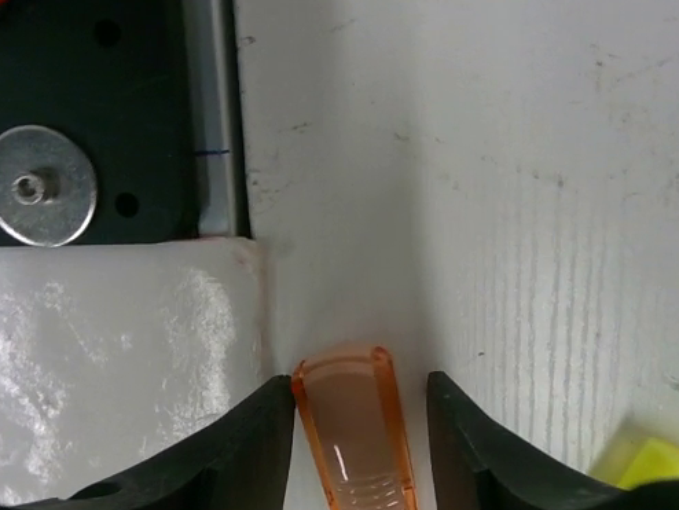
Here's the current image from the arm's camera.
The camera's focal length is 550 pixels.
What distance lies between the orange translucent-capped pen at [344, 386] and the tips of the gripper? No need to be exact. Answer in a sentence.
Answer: Right now, the orange translucent-capped pen is 7 mm from the gripper tips.
